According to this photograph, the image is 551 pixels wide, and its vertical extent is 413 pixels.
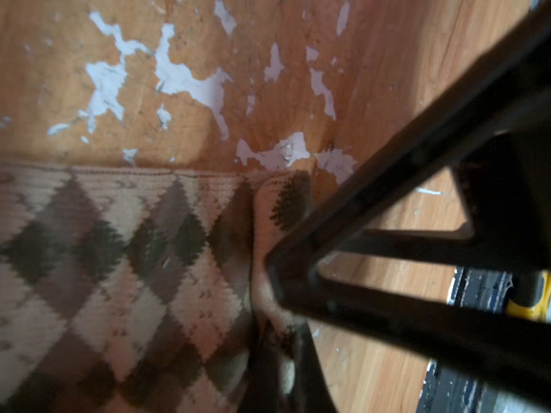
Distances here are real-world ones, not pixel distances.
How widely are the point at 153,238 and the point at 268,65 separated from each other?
0.239 ft

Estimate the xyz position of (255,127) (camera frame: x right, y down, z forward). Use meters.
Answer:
(-0.008, -0.029, 0.091)

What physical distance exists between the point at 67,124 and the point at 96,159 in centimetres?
1.1

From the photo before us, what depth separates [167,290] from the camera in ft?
0.260

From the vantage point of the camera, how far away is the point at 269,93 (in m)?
0.092

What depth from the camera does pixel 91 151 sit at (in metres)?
0.073

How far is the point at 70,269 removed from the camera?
2.68 inches

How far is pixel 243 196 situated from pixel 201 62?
0.153ft

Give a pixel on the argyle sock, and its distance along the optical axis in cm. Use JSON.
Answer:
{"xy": [108, 250], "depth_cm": 7.1}

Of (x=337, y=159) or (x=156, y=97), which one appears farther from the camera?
(x=337, y=159)

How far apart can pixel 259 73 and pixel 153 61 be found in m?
0.037

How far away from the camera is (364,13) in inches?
4.04

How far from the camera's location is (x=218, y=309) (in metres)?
0.087

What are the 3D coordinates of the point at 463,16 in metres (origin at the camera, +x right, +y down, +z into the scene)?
(0.109, -0.103, 0.127)

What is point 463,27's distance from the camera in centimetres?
12.8

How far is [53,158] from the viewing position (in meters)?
0.070

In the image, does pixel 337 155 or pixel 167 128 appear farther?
pixel 337 155
